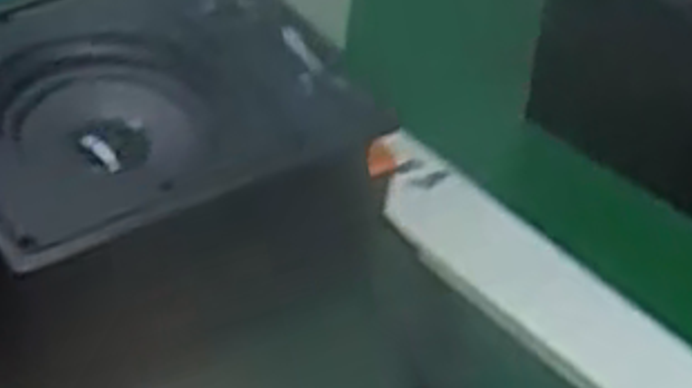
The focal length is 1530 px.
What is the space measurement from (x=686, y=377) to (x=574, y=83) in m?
0.149

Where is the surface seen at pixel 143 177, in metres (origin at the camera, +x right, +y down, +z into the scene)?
(-0.062, -0.005, 0.465)

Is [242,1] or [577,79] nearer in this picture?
[242,1]

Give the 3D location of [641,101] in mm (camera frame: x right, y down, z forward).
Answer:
(117, -37, 614)

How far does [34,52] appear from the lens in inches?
19.58

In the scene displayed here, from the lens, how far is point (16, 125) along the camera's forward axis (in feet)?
1.576

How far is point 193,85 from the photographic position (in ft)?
1.649

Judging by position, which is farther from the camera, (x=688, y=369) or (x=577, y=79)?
(x=577, y=79)

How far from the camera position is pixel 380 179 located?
0.496 metres

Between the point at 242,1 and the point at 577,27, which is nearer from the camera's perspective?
the point at 242,1

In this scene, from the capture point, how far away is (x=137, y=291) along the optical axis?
0.500m

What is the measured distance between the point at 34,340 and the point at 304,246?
0.093m

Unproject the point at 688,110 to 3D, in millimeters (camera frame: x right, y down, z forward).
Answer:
(135, -33, 611)

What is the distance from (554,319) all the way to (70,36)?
0.615ft

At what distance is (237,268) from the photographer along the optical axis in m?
0.502

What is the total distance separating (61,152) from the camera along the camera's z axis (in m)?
0.484

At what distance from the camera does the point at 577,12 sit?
0.597 metres

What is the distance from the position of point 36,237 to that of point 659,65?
278mm

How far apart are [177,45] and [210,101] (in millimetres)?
28

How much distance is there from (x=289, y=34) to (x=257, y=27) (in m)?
0.011

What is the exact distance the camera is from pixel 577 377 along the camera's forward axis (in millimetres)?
504
